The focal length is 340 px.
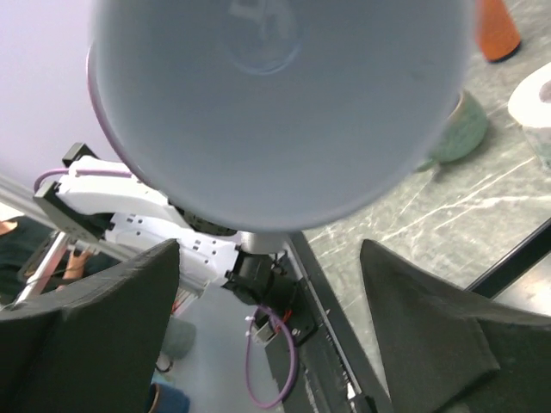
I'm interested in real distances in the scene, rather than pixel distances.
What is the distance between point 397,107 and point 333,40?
0.026 meters

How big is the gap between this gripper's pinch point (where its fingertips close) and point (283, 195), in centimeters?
5.7

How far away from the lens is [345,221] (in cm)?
64.1

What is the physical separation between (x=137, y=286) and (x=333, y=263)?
0.523 m

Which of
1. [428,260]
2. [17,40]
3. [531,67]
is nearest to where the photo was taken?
[428,260]

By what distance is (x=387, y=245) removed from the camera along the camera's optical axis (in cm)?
53.5

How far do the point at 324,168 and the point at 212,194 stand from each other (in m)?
0.033

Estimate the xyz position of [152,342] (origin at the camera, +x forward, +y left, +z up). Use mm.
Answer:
(119, 46, -48)

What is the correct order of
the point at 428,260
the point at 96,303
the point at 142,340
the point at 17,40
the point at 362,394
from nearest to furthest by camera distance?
the point at 96,303 → the point at 142,340 → the point at 362,394 → the point at 428,260 → the point at 17,40

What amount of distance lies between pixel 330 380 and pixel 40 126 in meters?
0.713

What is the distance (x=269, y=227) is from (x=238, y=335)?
0.651 m

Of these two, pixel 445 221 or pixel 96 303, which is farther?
pixel 445 221

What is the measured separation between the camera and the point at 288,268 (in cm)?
69.0

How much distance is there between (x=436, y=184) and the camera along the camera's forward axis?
1.743ft

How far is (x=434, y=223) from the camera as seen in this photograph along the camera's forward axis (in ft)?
1.623

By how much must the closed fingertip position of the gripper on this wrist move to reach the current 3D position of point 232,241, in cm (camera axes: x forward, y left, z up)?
(40.1, 7.6, -4.1)

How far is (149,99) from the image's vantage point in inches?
3.53

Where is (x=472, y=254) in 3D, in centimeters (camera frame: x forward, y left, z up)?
(42.9, -24.3, -6.3)

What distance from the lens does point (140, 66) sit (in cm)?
8.7

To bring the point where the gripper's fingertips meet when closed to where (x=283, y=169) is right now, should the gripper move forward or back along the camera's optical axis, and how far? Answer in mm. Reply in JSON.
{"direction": "back", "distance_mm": 50}

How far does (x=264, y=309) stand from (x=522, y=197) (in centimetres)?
42.8

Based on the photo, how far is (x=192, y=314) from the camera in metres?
0.882

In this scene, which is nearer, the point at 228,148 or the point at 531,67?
the point at 228,148

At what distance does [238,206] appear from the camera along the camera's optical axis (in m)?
0.094

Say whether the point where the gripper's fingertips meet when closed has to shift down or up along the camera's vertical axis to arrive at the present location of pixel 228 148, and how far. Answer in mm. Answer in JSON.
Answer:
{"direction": "up", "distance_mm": 35}

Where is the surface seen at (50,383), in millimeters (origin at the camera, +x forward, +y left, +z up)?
(69, 48, -37)

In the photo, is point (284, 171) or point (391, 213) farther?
point (391, 213)
